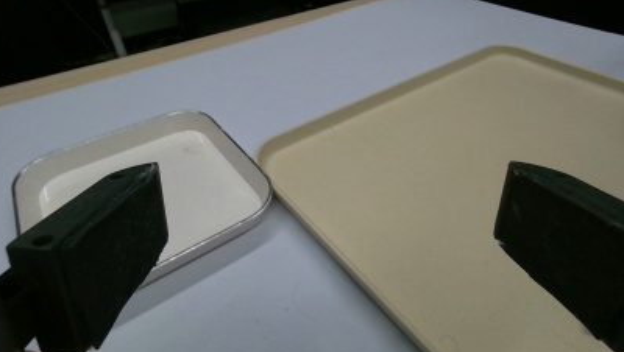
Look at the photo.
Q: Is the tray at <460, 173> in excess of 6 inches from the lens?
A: Yes
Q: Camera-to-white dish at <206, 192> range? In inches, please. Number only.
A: 9.7
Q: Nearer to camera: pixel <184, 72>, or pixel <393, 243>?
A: pixel <393, 243>
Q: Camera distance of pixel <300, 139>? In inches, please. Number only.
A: 11.4
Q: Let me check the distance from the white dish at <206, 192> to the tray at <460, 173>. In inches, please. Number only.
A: 7.7
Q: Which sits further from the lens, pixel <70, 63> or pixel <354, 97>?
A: pixel <70, 63>
